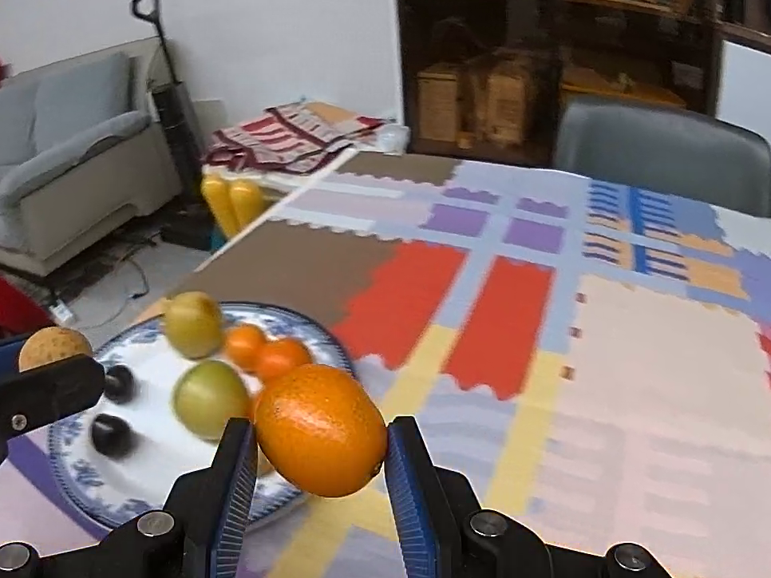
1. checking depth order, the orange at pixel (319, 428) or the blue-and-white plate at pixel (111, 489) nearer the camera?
orange
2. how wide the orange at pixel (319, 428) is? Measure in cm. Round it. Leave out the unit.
3
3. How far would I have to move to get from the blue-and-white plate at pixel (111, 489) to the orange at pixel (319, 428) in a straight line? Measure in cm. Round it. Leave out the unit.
21
